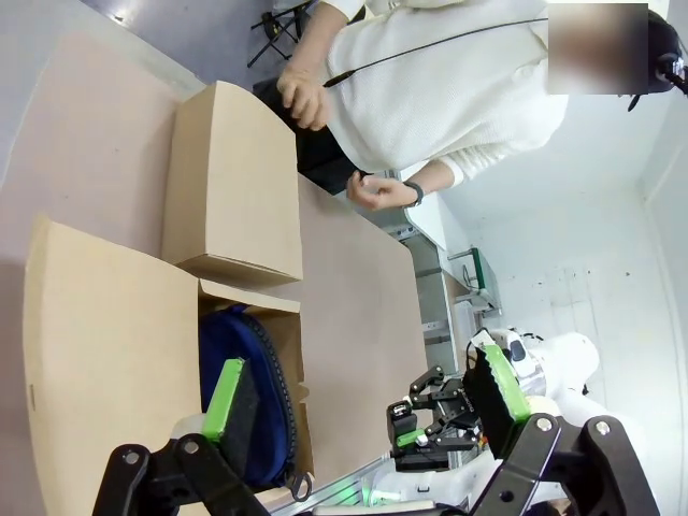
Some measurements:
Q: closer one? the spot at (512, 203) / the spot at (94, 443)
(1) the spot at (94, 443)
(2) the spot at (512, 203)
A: 1
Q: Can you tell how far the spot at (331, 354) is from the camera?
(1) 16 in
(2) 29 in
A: 2
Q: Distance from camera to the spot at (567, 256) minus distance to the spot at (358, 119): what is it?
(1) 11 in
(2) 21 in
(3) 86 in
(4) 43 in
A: 3
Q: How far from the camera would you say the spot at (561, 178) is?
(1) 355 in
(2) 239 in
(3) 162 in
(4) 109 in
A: 4
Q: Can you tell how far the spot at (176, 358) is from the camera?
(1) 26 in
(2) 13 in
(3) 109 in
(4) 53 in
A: 2
